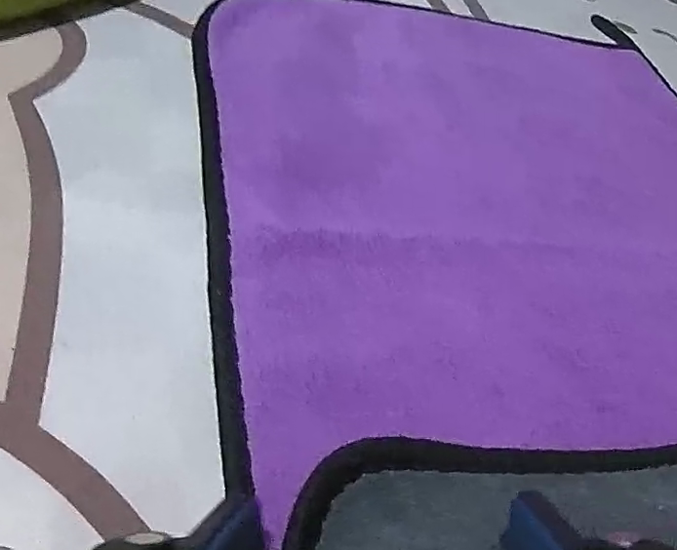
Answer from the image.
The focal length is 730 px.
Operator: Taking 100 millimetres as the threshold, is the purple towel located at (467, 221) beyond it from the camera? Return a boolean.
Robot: true
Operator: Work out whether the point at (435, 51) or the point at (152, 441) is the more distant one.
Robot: the point at (435, 51)
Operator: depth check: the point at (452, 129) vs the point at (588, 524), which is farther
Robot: the point at (452, 129)
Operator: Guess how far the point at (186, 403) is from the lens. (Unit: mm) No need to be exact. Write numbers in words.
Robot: two hundred one millimetres
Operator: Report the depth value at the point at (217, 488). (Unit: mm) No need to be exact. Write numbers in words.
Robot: one hundred eighty-six millimetres
